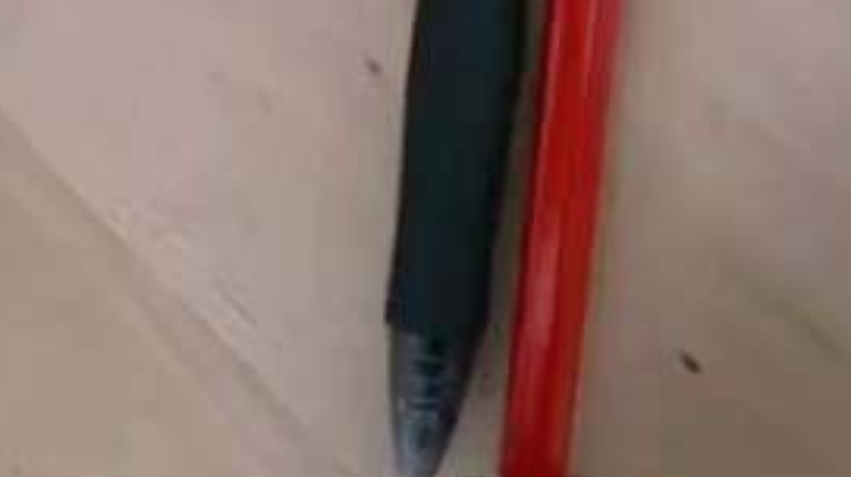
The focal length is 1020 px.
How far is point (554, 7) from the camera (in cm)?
8.8
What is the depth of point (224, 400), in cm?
10.4
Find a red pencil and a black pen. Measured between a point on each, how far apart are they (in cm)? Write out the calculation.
Red pencil: at (566, 149), depth ~ 8.9 cm
Black pen: at (456, 120), depth ~ 9.1 cm
Difference in the image plane ~ 1.0 cm
Depth difference = 9.1 - 8.9 = 0.2 cm
Straight-line distance = sqrt(difference in the image plane**2 + depth difference**2) = sqrt(1.0**2 + 0.2**2) = 1.0 cm
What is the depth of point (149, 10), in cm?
10.3
